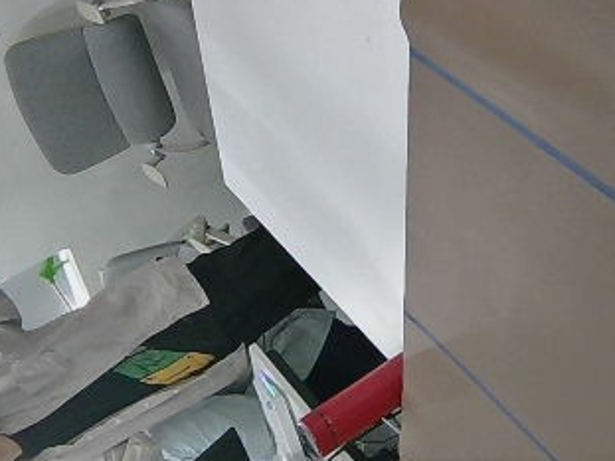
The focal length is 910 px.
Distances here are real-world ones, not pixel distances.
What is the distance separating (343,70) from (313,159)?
24.9cm

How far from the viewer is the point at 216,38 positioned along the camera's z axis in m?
1.515

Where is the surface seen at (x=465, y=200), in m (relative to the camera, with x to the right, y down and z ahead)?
(0.154, -0.029, 0.889)

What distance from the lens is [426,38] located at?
80.6 cm

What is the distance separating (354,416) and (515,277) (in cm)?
52.2

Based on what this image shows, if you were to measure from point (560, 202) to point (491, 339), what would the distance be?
0.260 meters

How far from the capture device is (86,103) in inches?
113.11

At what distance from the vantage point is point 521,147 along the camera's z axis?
2.518 feet

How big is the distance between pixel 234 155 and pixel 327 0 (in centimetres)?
61.7

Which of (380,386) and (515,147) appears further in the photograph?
(380,386)

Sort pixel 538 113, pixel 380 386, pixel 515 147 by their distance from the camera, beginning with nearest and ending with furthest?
1. pixel 538 113
2. pixel 515 147
3. pixel 380 386

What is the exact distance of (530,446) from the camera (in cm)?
102.7

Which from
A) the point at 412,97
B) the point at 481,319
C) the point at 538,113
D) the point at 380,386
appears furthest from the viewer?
the point at 380,386

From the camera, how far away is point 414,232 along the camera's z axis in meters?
1.012

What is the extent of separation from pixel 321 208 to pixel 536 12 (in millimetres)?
841

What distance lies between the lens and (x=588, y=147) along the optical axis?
697mm

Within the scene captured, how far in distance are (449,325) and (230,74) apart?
681 millimetres

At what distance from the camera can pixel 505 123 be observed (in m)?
0.771

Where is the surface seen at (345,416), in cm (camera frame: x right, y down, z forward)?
(5.4, 26.6, 132.9)

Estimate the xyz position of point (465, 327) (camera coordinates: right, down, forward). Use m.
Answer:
(0.175, 0.107, 1.022)

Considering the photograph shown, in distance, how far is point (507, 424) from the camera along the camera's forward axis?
41.22 inches

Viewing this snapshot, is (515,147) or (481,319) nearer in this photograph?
(515,147)
